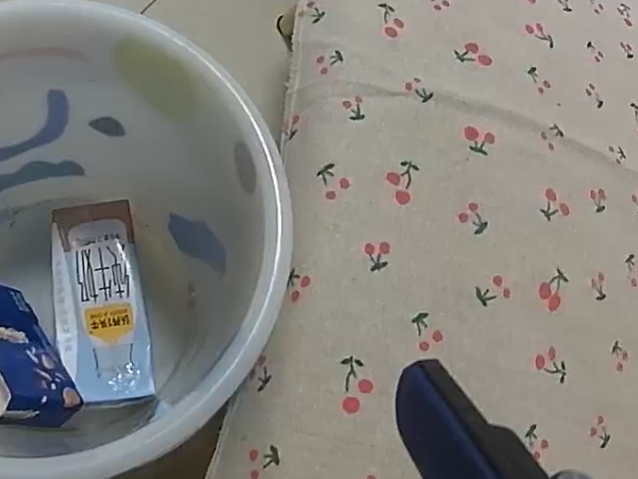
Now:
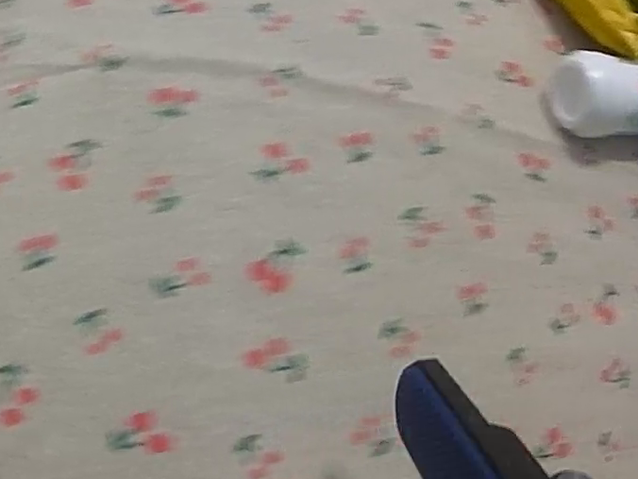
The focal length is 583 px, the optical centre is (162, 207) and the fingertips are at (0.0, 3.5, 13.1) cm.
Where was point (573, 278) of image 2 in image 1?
out of view
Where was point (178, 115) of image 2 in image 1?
[480, 153]
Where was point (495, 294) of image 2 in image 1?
out of view
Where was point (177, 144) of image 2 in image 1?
[482, 178]
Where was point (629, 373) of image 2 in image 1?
out of view
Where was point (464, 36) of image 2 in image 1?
out of view
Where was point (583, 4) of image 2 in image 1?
out of view
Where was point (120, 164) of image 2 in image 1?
[439, 188]
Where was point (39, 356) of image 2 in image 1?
[375, 351]
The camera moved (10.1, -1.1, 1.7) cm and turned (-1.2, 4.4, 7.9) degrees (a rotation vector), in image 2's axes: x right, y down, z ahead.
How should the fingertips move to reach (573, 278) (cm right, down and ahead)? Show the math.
In image 1: out of view, so can't triangulate
Depth ≈ 18.7 cm
Right of the camera ≈ 16.3 cm
Down from the camera ≈ 2.8 cm
From the fingertips = (right, down, depth) - fingertips = (16.3, 2.8, 18.7) - (0.0, 3.5, 13.1) = (16.3, -0.7, 5.6) cm
Between the fingers? no
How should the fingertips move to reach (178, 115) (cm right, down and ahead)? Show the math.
In image 1: (480, 153)
Lens distortion: too large to triangulate
Depth ≈ 19.9 cm
Right of the camera = (x - centre x) * depth / focal length = (178 - 162) * 19.9 / 583 = 0.5 cm
Down from the camera = (y - centre y) * depth / focal length = (115 - 207) * 19.9 / 583 = -3.1 cm
From the fingertips = (right, down, depth) - fingertips = (0.5, -3.1, 19.9) - (0.0, 3.5, 13.1) = (0.5, -6.6, 6.8) cm
Between the fingers? no
